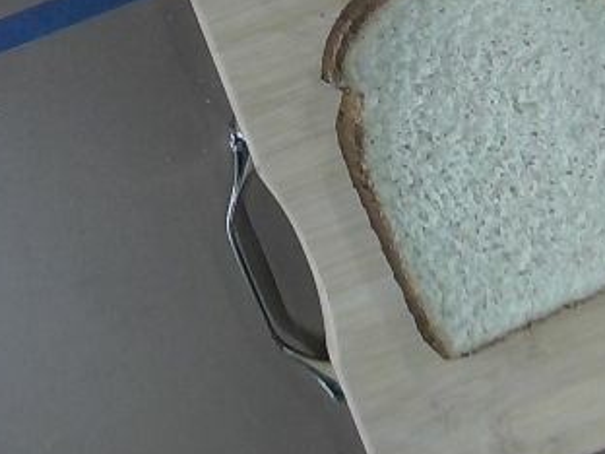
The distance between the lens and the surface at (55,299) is 32.0 cm.
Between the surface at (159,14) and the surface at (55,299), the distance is 10.9 cm.
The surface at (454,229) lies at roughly 30.7 cm from the camera.
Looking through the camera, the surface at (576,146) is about 29.8 cm away.
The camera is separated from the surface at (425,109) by 28.7 cm.
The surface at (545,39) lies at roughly 28.0 cm from the camera.
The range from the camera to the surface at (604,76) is 28.8 cm.
